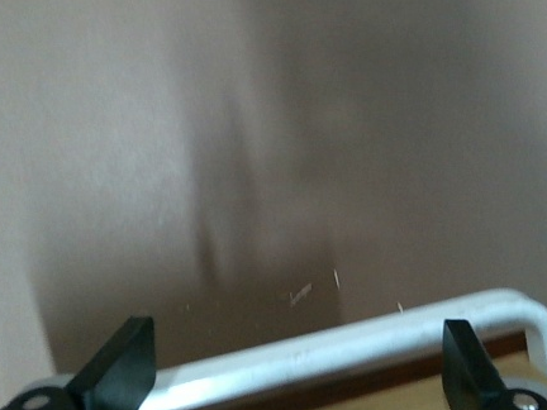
Horizontal alignment with the white handle at pixel [351, 348] requires moving which way, left or right? right
Distance from the jaw tips to the white handle at pixel [351, 348] along the approach axis in millimeters? No need to be exact. Leave out the unit. 7
